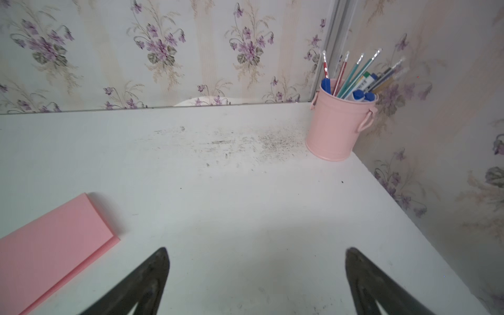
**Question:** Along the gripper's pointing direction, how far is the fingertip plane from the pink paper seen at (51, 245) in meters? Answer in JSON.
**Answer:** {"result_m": 0.081}

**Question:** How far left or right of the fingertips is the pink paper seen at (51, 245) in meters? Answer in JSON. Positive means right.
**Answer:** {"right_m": -0.244}

